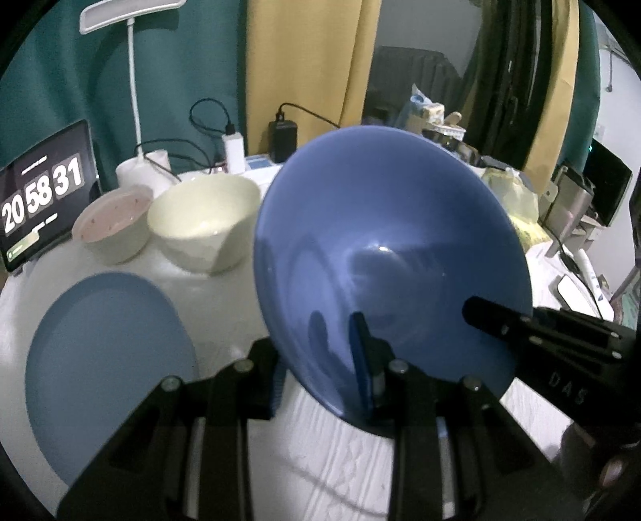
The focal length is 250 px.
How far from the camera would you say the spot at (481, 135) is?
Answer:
around 81.1 cm
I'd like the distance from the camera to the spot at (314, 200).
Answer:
around 13.9 cm
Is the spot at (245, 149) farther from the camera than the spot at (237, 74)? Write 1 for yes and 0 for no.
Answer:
1
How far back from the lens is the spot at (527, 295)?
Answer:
around 11.4 cm
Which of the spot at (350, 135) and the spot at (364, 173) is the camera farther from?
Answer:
the spot at (364, 173)
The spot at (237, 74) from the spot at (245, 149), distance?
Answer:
around 14.8 cm
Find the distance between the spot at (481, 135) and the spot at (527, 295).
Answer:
around 107.5 cm
